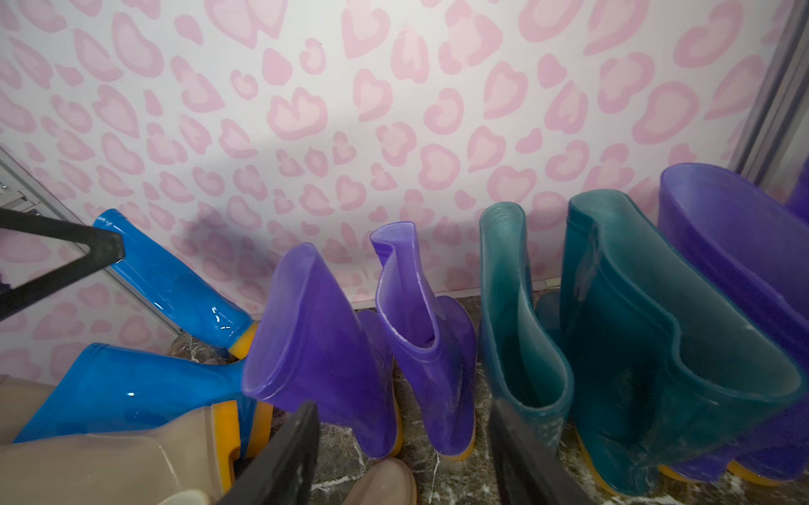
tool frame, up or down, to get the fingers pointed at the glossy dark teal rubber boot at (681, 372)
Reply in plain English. It's down.
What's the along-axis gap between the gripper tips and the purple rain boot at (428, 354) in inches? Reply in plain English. Something like 3.0 inches.
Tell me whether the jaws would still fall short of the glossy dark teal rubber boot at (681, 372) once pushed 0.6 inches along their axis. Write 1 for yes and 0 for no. 1
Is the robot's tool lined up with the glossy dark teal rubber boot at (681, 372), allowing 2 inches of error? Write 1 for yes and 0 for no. 0
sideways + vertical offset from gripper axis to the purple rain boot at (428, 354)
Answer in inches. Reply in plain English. Go 0.7 inches to the right and 2.0 inches down.
